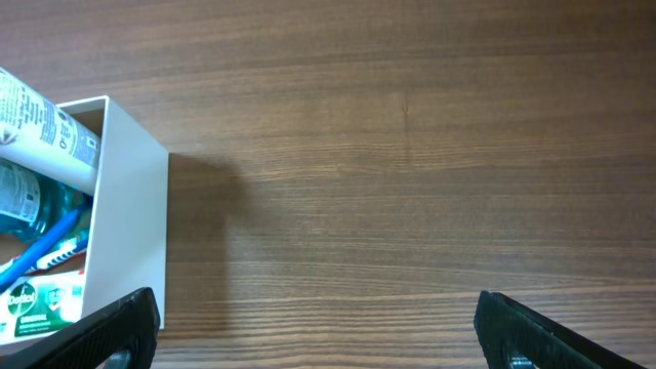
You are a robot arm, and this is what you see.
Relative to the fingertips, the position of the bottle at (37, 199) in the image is higher.
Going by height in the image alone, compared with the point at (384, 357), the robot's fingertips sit higher.
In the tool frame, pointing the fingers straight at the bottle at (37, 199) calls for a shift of 27.1 cm left and 7.0 cm down.
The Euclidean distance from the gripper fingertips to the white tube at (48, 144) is 26.0 cm.
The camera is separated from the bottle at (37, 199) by 30.8 cm.
